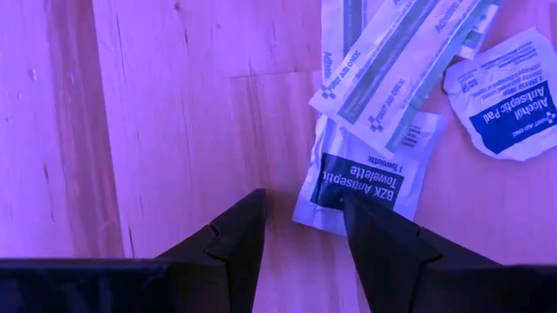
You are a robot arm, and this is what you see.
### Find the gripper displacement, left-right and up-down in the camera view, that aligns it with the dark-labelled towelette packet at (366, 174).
The horizontal and vertical correction to target the dark-labelled towelette packet at (366, 174) is 2.1 centimeters right and 1.6 centimeters up.

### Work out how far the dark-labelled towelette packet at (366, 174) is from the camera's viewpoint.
The dark-labelled towelette packet at (366, 174) sits 10.1 centimeters from the camera.

